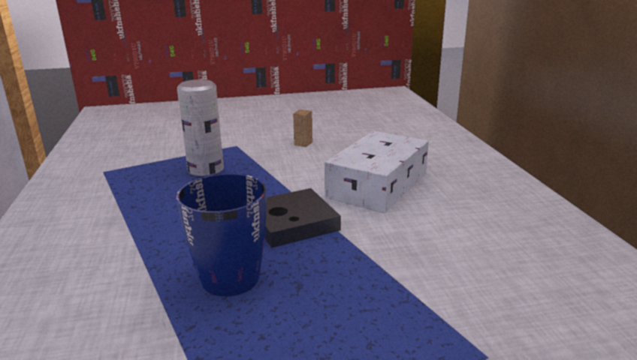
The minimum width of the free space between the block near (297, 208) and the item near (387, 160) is 21 millimeters.
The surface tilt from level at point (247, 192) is 86 deg.
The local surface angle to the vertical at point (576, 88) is 0 deg.
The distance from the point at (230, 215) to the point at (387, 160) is 283 millimeters.
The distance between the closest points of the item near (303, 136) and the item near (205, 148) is 139 millimeters.
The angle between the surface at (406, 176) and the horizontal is 90 deg.
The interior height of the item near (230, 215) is 93 millimeters.
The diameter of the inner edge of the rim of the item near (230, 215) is 79 millimeters.
